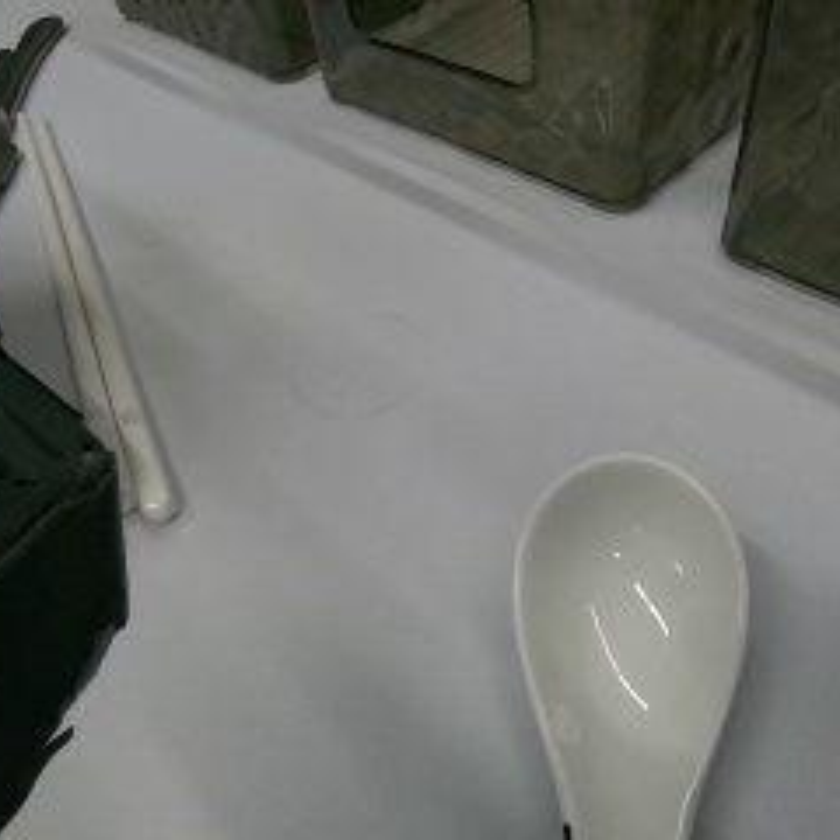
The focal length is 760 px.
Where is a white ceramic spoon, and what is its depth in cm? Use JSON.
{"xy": [631, 631], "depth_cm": 14.8}
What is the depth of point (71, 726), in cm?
15.6
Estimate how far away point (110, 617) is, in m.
0.077
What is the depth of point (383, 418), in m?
0.196
